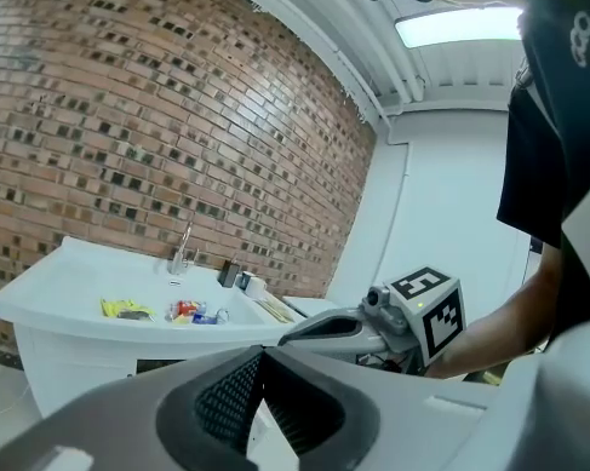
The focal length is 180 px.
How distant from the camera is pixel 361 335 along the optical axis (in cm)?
16.2

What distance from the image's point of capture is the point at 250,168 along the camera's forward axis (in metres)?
0.958

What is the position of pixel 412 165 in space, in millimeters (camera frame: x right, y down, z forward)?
(1087, -660, 1561)

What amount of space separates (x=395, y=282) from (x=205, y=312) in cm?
76.7

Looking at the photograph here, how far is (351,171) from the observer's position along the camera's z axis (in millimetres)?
1630

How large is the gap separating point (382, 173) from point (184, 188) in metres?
1.727

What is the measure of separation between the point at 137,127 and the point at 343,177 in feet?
4.751

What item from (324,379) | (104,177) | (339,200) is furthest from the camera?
(339,200)

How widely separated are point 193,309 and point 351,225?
1554 millimetres

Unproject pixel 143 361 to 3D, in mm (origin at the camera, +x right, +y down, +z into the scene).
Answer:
(-403, 337, 320)

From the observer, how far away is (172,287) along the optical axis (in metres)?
0.635

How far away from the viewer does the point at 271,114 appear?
983mm

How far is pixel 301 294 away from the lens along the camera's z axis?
4.817 feet

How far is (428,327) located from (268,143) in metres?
1.094

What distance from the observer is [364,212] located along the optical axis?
175.6cm

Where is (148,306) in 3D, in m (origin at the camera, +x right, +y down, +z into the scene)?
(-0.566, 0.269, 0.538)

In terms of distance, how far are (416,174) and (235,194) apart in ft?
5.100

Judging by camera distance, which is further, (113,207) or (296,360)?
(113,207)

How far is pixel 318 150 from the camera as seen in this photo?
4.231 feet

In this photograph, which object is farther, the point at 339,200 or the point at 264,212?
the point at 339,200

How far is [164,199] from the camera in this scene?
686mm

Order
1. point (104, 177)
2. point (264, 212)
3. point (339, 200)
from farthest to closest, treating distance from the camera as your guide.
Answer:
point (339, 200), point (264, 212), point (104, 177)

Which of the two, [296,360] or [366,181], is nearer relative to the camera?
[296,360]
